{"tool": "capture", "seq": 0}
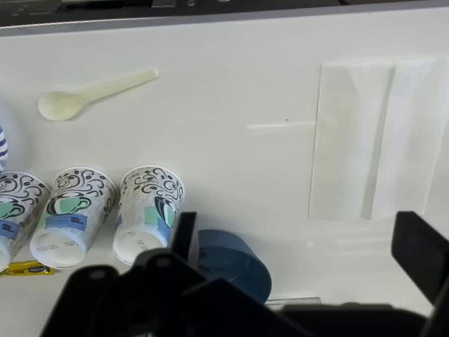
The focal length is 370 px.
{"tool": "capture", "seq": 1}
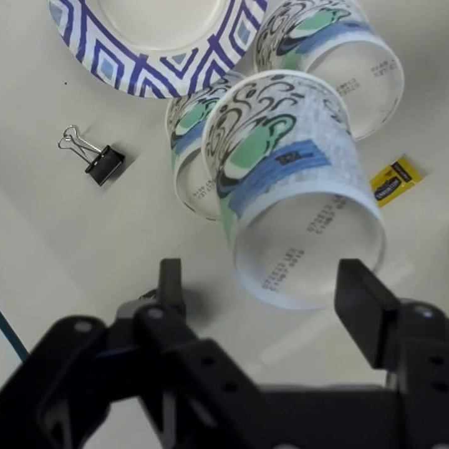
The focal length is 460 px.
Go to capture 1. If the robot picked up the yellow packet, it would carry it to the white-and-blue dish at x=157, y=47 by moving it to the left in the frame.
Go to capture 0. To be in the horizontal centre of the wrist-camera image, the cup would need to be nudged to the right.
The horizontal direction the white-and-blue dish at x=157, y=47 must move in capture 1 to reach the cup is right.
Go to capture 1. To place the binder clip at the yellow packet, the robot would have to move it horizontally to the right in the image.
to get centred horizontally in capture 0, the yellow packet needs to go right.
